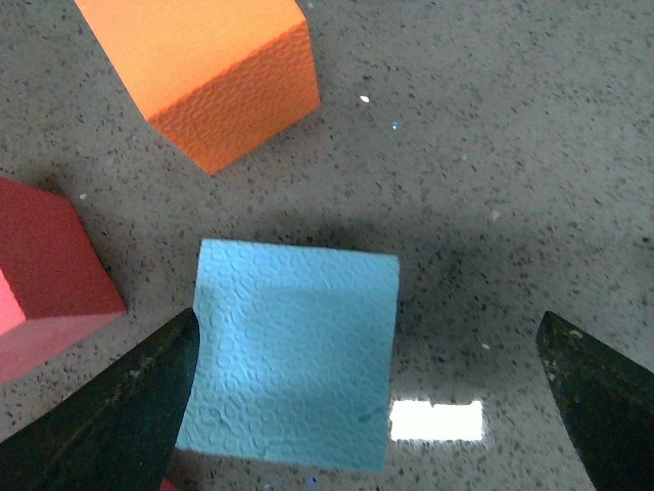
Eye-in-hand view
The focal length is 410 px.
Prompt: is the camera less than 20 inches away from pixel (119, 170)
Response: Yes

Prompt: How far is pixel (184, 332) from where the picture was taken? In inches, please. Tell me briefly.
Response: Looking through the camera, pixel (184, 332) is about 3.6 inches away.

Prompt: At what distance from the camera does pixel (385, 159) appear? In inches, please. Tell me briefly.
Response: The depth of pixel (385, 159) is 7.1 inches.

